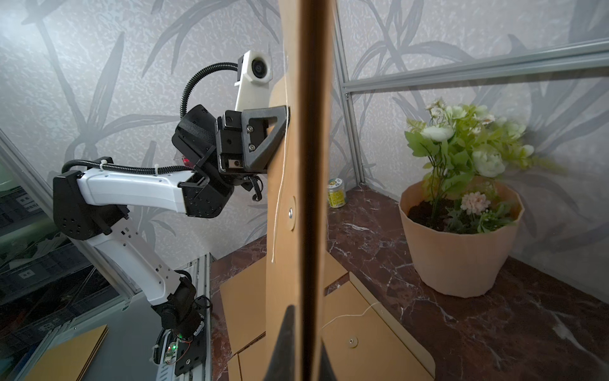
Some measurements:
**Question:** Estimate the real-world distance between the point at (375, 340) and the point at (537, 38).
**Answer:** Roughly 57.8cm in a straight line.

**Question:** Is the point at (385, 324) less than 20cm from the camera?
**Answer:** no

**Question:** At what distance from the camera does the point at (59, 212) appear?
**Answer:** Roughly 36.3cm.

**Question:** Work out how far the point at (431, 221) is from the camera's viewpoint.
**Answer:** It's roughly 48.7cm from the lens.

**Question:** does the camera sit more than 93cm from the point at (113, 122)
**Answer:** no

**Question:** Give me the range from the camera to the point at (375, 340).
**Answer:** Maybe 43.3cm.

**Question:** Calculate the distance from the point at (59, 212) to the point at (385, 324).
**Answer:** 63.8cm

